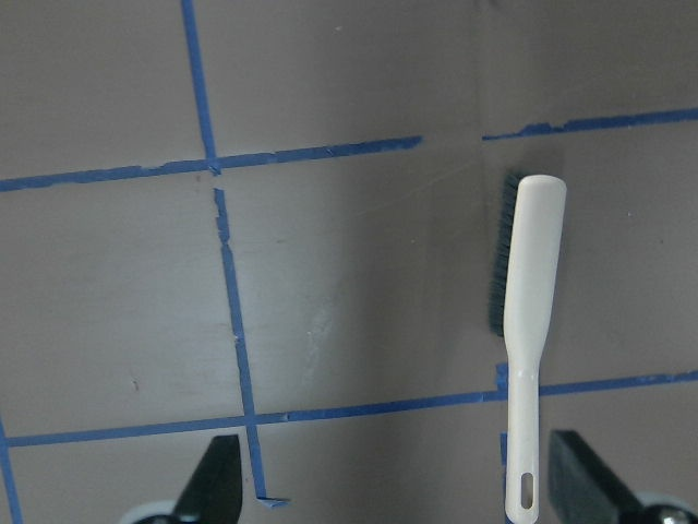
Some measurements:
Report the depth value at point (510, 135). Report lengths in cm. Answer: It's about 44.4cm away.
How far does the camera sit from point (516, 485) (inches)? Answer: It's 16.2in away.
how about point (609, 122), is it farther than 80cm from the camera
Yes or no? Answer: No
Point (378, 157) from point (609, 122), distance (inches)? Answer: approx 8.0in
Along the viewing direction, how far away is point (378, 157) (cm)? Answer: Somewhere near 44.5cm.
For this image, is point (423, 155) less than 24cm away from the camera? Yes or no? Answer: No
